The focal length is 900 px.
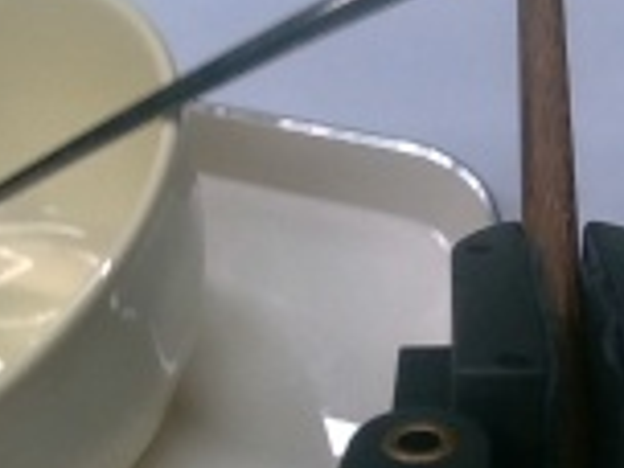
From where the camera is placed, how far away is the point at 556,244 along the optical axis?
0.338ft

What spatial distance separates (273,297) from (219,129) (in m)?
0.047

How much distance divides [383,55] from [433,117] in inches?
1.18

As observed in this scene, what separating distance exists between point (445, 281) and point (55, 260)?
0.302ft

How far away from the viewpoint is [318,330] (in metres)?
0.199

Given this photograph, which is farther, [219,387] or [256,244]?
[256,244]

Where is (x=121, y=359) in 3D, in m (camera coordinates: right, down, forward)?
(-0.028, 0.019, 0.141)

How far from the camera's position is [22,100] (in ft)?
0.650

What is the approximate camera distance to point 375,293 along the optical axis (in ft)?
0.662

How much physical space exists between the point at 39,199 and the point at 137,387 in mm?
80

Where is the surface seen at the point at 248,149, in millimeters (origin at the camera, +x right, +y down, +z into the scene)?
(-14, -21, 225)

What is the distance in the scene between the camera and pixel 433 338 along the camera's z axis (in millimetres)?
191

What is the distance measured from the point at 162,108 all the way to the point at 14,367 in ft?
0.154

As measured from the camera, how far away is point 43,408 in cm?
13.0

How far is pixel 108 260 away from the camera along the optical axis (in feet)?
0.424

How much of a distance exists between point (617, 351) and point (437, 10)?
201 millimetres

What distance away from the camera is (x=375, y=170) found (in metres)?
0.208

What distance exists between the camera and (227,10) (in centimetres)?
28.1

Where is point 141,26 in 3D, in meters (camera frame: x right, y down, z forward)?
(-0.028, -0.036, 0.163)
